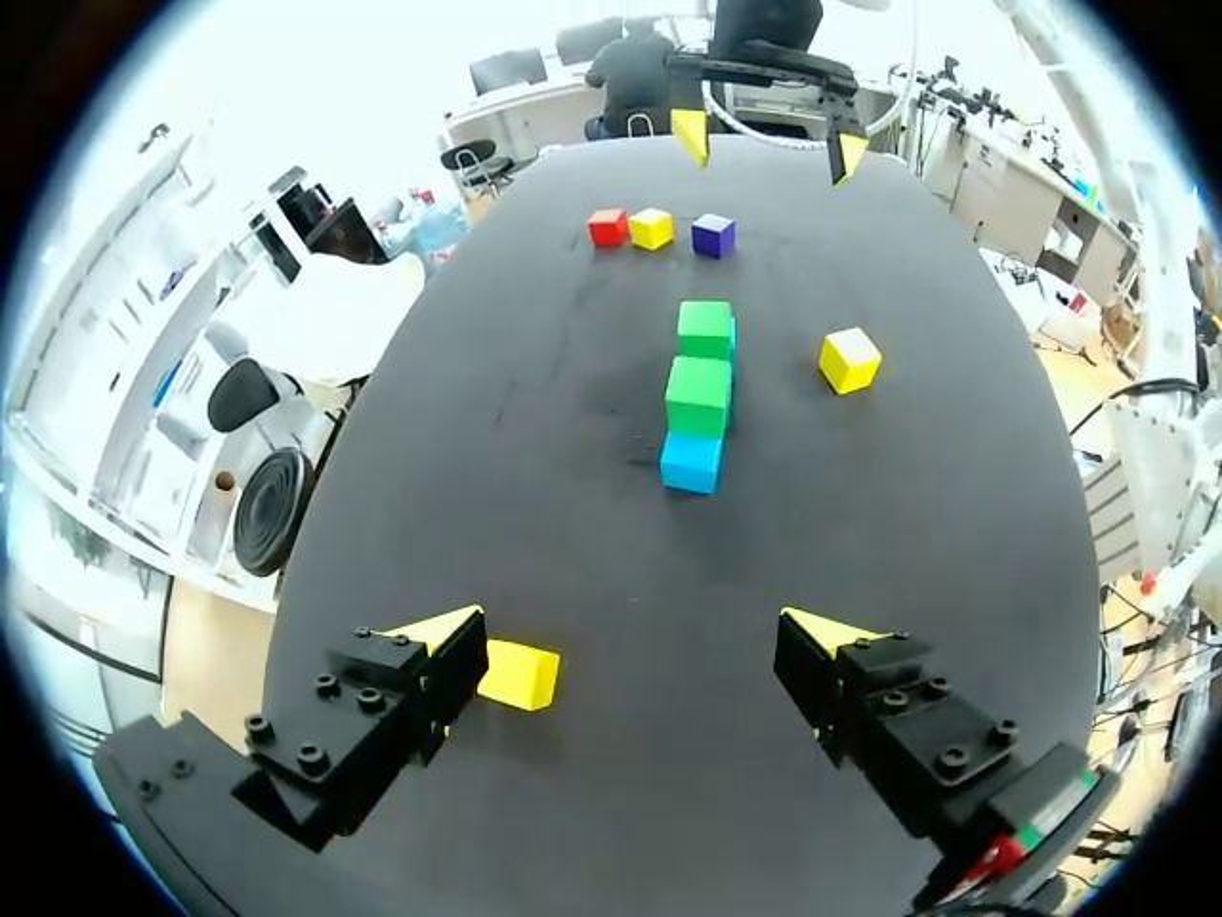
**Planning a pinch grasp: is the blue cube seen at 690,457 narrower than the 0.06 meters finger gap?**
Yes

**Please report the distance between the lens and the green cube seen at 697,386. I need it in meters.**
~0.198 meters

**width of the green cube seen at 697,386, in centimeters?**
~3.1 centimeters

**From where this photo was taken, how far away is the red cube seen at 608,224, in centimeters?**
~34.7 centimeters

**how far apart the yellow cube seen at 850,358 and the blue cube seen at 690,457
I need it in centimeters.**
~12.8 centimeters

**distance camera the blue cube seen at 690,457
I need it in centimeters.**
~21.3 centimeters

